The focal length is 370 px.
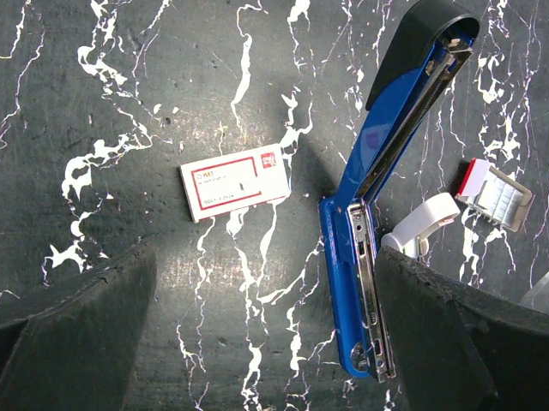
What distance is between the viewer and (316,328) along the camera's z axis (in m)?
0.29

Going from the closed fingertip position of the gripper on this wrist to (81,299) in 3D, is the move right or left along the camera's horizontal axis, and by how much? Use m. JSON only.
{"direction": "left", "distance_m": 0.043}

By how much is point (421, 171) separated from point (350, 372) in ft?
0.58

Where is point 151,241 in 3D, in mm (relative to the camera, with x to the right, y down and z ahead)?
(-82, 24, 247)

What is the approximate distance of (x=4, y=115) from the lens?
0.21 meters

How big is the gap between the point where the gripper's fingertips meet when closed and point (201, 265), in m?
0.12

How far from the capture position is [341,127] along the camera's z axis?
28.6cm

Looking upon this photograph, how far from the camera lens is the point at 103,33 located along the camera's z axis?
22.7 cm

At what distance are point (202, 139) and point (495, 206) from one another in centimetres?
26.8

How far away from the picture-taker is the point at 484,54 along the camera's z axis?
325 mm

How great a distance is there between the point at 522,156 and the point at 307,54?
23.5 centimetres

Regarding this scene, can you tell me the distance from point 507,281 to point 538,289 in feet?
0.62

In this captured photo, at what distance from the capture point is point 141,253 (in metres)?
0.13

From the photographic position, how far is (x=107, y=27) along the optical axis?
22.7 cm

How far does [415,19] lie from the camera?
0.16m

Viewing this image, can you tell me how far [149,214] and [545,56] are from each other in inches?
15.07

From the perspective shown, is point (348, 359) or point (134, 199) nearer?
point (134, 199)

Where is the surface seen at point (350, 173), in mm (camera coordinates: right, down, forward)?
(49, -21, 242)

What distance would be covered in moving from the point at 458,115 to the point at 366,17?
117 millimetres

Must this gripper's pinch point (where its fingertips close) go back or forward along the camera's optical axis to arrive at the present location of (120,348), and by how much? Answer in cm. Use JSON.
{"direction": "back", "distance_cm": 3.6}

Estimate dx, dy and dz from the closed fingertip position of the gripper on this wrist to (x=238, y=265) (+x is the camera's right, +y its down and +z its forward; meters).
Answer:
(-0.022, 0.025, 0.120)

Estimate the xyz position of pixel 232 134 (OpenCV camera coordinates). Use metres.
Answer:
(-0.030, -0.049, 0.259)

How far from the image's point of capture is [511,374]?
0.215 feet

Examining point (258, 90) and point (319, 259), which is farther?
point (319, 259)

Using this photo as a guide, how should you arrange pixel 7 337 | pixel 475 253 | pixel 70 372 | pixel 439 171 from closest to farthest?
1. pixel 7 337
2. pixel 70 372
3. pixel 439 171
4. pixel 475 253

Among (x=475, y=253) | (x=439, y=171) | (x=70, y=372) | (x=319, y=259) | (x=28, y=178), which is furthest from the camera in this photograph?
(x=475, y=253)

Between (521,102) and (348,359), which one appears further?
(521,102)
